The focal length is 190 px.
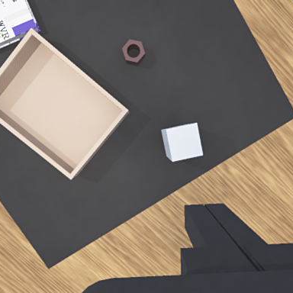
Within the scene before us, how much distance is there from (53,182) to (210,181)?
0.220 metres

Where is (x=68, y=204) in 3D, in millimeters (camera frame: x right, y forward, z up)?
(-110, 263, -82)

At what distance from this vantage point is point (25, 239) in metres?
0.265

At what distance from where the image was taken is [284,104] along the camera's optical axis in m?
0.261

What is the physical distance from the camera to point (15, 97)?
0.246m

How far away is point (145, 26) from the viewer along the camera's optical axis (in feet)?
0.811

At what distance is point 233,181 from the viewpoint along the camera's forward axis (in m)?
0.268

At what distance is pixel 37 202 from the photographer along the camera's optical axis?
0.261 m

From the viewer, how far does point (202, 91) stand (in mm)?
256

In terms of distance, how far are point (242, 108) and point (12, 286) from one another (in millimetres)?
416

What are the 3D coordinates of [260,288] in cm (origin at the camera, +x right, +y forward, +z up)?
(2.3, 3.9, -2.9)

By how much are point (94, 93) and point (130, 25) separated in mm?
101

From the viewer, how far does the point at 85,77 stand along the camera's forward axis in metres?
0.226

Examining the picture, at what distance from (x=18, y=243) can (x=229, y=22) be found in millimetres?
422

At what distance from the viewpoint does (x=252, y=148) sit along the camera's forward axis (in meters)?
0.265

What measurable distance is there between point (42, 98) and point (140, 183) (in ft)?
0.575

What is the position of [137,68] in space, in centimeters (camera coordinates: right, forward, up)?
(-1.2, 25.1, 10.5)
